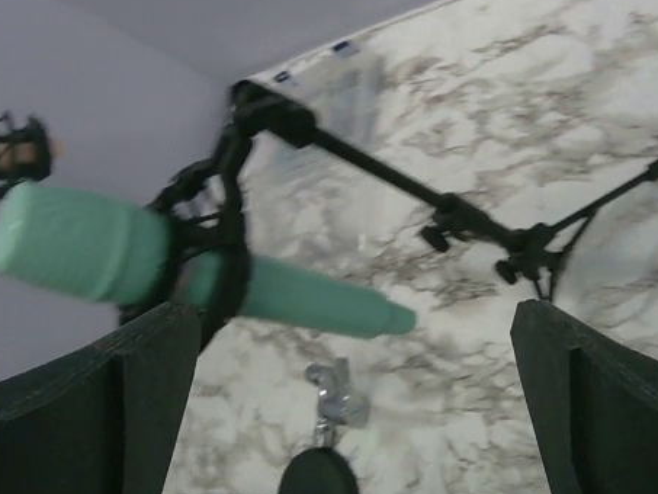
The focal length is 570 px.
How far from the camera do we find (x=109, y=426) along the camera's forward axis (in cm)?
10.2

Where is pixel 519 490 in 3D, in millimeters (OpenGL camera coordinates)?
(145, -185, -424)

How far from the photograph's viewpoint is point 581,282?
0.43m

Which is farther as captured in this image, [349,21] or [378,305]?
[349,21]

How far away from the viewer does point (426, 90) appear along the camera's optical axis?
0.62 metres

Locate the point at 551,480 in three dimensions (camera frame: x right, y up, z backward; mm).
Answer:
(46, -49, -116)

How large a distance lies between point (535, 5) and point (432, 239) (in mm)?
321

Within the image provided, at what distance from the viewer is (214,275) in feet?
0.80

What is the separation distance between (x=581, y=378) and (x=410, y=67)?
59.9 cm

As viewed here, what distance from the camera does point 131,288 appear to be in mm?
238

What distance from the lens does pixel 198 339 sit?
0.500 feet

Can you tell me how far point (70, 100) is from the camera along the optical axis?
0.83 metres

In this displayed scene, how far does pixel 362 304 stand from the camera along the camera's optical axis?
32.6cm

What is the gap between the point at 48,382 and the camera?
94 millimetres

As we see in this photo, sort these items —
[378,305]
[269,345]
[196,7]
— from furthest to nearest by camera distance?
[196,7], [269,345], [378,305]

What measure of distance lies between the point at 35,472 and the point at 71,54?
87.8 cm

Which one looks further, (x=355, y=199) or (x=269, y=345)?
(x=269, y=345)

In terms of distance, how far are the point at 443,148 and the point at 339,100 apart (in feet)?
0.61

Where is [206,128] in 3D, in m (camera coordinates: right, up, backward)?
(-0.203, 0.199, -0.972)

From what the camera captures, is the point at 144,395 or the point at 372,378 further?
the point at 372,378

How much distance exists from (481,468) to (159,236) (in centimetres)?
33.9

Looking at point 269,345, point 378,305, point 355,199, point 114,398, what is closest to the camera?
point 114,398

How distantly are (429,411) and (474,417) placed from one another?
1.87 inches
